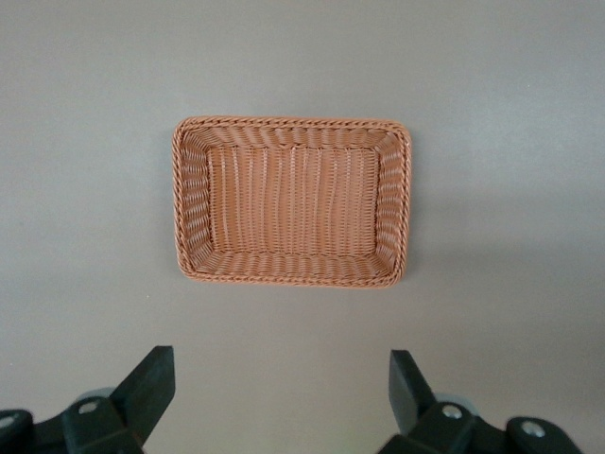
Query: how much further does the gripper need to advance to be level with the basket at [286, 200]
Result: 43.6 cm forward.
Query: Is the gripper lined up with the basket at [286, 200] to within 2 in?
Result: No
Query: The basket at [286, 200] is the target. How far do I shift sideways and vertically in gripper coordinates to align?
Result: 2.0 cm left, then 7.3 cm up.
